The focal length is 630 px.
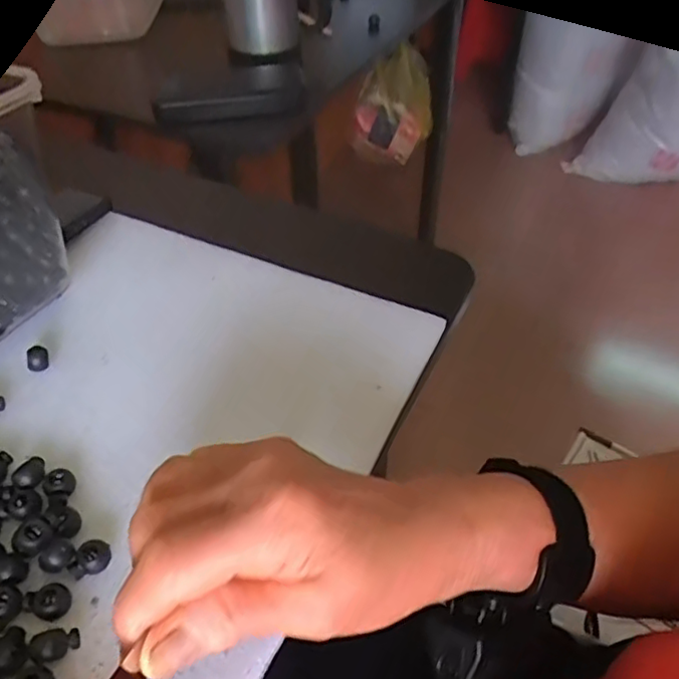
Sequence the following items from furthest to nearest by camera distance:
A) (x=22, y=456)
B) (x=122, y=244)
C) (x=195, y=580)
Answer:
(x=122, y=244), (x=22, y=456), (x=195, y=580)

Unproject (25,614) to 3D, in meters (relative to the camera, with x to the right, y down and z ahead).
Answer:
(-0.140, 0.123, 0.280)

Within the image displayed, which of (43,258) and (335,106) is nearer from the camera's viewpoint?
(43,258)

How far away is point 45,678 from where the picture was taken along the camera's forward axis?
0.261m

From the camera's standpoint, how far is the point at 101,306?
1.381 feet

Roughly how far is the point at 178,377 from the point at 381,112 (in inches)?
37.27

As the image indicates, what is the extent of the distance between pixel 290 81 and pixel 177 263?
1.142 ft

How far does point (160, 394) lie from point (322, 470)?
0.151m

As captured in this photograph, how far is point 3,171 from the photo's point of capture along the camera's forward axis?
339mm

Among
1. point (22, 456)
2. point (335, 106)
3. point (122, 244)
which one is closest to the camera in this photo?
point (22, 456)

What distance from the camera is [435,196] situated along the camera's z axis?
56.95 inches

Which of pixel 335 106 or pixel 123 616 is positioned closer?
pixel 123 616

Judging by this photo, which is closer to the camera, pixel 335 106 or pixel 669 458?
pixel 669 458

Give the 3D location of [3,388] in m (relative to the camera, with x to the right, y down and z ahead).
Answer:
(-0.200, 0.029, 0.373)

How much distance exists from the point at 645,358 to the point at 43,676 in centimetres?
219.1

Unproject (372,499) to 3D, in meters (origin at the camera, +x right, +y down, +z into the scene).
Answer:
(0.013, 0.062, 0.243)

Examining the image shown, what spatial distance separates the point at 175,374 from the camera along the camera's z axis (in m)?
0.380

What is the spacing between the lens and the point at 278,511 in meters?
0.213

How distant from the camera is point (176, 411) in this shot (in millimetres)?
365

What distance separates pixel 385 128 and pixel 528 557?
3.489 feet

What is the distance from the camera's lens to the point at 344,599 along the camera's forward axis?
218 millimetres

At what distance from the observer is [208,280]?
1.444 ft

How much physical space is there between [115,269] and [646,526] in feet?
1.218
